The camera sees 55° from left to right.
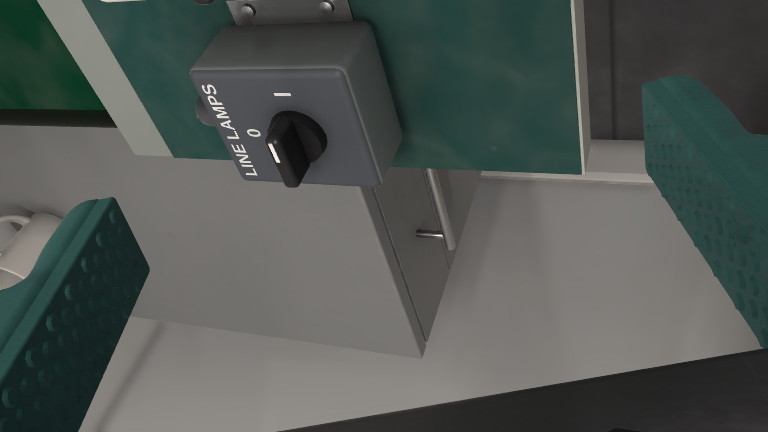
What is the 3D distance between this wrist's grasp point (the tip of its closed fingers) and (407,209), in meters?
0.680

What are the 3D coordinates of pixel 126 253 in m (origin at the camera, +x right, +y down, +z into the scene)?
(-0.054, 0.008, 0.153)

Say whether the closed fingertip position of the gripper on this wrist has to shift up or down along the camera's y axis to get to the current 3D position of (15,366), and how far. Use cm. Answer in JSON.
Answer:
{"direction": "down", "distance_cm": 3.0}

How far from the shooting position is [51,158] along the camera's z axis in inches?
32.90

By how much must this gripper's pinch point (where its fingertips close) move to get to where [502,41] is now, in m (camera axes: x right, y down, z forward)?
(0.059, -0.078, 0.202)

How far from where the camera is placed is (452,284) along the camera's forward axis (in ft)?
3.961

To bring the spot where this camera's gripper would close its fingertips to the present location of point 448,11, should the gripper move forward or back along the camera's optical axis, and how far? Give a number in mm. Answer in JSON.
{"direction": "forward", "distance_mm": 199}

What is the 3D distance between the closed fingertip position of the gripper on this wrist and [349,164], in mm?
235

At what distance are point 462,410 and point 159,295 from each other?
3.279 ft

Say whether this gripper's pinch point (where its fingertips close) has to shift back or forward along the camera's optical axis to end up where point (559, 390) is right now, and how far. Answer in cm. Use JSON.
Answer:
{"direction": "back", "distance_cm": 8.8}

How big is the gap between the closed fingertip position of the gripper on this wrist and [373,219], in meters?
0.590

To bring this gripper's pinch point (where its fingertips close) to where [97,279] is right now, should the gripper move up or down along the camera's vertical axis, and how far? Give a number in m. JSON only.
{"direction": "down", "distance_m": 0.019}

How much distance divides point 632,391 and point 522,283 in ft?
3.721

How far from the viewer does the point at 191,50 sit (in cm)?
42.4

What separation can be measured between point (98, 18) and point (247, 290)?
53.7cm

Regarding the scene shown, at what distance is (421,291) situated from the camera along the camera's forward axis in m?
0.896

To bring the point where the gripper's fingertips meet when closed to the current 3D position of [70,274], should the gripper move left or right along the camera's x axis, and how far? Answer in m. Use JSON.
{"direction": "left", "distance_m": 0.055}

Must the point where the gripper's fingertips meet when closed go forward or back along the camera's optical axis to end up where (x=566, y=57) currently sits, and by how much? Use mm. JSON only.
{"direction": "forward", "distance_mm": 197}

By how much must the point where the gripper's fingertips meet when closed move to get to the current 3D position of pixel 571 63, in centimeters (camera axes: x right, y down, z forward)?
(9.1, -6.6, 19.9)

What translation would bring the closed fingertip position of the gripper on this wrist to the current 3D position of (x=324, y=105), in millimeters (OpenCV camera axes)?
(-28, -47, 207)
